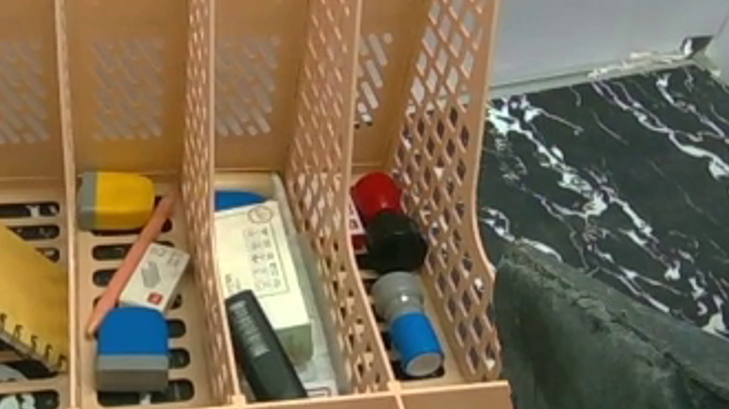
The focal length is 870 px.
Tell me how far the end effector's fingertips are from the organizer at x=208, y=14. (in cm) I estimate 32.6 cm.
